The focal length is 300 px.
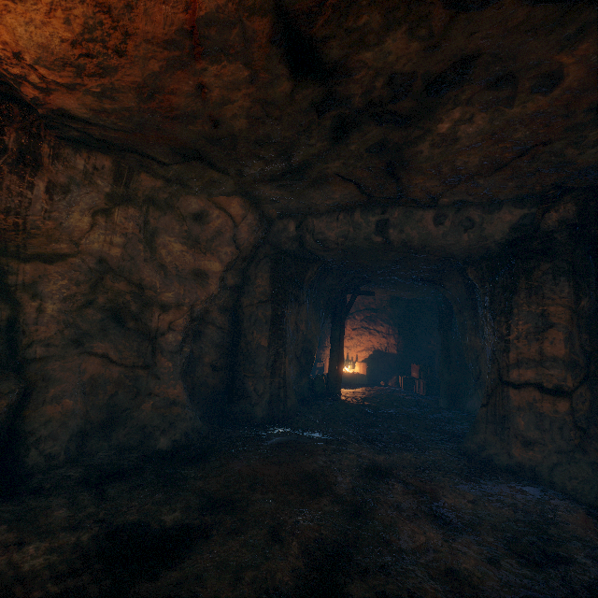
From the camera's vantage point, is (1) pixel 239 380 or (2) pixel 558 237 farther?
(1) pixel 239 380

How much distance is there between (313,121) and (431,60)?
1378mm

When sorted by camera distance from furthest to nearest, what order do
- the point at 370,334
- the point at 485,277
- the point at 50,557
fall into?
the point at 370,334 → the point at 485,277 → the point at 50,557

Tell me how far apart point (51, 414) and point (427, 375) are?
1326cm

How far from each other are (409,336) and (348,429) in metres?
9.10

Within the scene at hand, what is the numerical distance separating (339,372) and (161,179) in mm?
8962

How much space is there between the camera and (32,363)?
4816 mm

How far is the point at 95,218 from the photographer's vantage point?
5074mm

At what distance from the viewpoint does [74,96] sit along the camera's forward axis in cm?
306

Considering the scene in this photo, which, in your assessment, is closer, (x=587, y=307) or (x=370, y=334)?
(x=587, y=307)

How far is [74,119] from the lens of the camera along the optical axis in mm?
3516

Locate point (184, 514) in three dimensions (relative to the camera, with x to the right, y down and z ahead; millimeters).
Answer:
(-1356, 2551, 3541)

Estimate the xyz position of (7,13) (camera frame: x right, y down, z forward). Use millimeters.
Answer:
(-2197, -2148, 2250)

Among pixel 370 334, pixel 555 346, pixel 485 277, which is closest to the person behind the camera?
pixel 555 346

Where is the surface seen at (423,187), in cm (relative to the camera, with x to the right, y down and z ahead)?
(238, -213, 570)

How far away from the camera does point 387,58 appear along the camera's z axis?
293 centimetres

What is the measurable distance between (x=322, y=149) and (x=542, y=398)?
5746mm

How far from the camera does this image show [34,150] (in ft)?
13.3

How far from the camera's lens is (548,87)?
3.34 meters

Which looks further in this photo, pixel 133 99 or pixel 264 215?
pixel 264 215

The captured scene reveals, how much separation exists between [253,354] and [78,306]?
12.6 feet

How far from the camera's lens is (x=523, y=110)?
3.69 metres

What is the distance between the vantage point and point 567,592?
288cm
